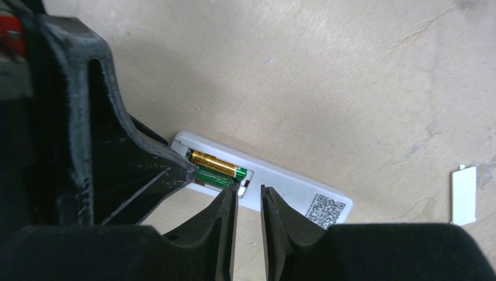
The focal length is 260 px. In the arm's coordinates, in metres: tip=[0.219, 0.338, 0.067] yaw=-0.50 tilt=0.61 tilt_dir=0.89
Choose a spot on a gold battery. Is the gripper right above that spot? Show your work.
Gold battery: pixel (202, 159)
Going straight down, the gripper lands at: (243, 169)
Offset right in the image: about -0.028 m
Offset up in the image: about 0.008 m
Image right, in the arm's axes = (cos(yaw), sin(yaw)) = (cos(-0.50), sin(-0.50)) = (0.878, -0.479)
Image up, in the arm's axes = (-sin(yaw), cos(yaw)) = (0.479, 0.878)
Move = offset right * image right + offset up * image up = -0.028 * (0.878, -0.479) + 0.008 * (0.479, 0.878) = (-0.021, 0.020) m
Target = tip + move = (0.219, 0.338) + (-0.021, 0.020) = (0.198, 0.358) m
Length of the move = sqrt((-0.021)^2 + 0.020^2) = 0.029 m
Lined up (within 0.02 m)? 0.029 >= 0.02, so no
